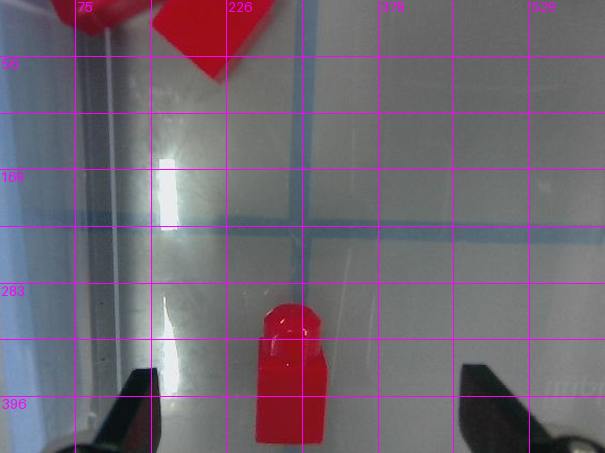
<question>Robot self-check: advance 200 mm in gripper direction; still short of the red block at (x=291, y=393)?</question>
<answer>No</answer>
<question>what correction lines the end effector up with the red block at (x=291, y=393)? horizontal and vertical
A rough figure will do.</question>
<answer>1 mm to the left and 49 mm down should do it.</answer>
